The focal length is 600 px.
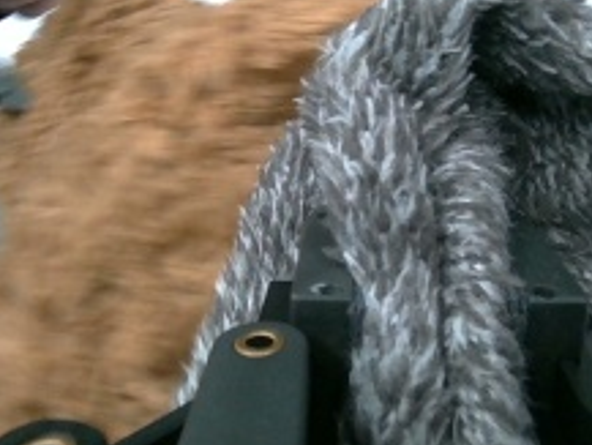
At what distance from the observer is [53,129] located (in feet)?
0.658

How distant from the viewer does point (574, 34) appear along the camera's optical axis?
8.9 centimetres

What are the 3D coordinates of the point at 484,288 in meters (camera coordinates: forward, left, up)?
(0.074, -0.024, -0.008)

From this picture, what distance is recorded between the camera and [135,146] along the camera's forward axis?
0.541ft

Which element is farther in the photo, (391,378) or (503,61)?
(503,61)

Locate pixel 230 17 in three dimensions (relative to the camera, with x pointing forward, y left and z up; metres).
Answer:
(0.170, 0.018, 0.058)

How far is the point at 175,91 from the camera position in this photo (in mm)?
168

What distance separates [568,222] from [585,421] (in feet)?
0.169

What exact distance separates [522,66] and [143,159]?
0.103m

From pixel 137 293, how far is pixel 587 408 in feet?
0.366

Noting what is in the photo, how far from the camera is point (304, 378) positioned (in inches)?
2.56

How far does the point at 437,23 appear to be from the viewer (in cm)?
8.8

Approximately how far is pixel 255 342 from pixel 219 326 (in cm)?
2.6

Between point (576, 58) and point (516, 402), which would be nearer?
point (516, 402)

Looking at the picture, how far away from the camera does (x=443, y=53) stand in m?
0.088

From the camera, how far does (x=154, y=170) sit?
15.9 cm

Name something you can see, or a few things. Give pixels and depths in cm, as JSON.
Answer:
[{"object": "brown plush", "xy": [115, 192], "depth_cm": 15.9}]

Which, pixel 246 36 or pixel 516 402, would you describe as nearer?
pixel 516 402
